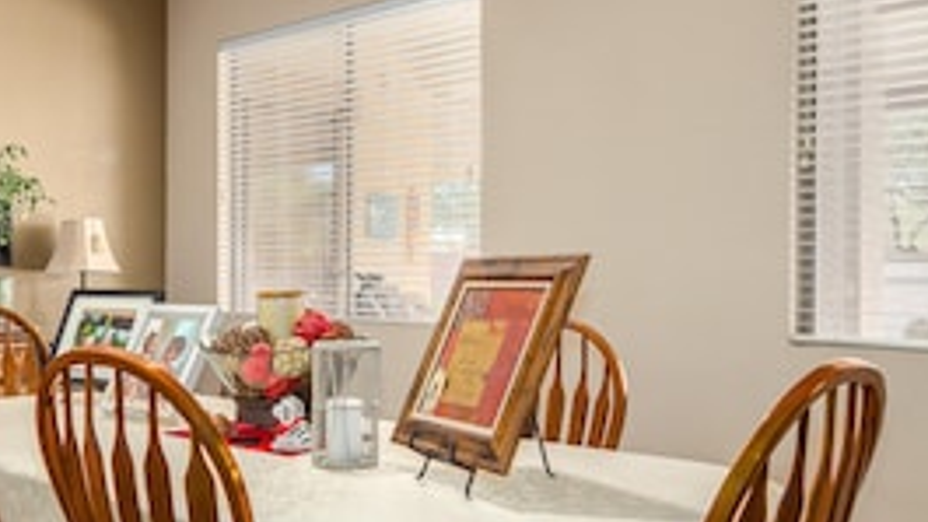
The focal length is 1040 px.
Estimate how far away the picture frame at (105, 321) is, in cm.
272.3
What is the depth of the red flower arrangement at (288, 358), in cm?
206.4
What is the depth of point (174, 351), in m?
2.457
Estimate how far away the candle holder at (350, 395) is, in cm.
189.1
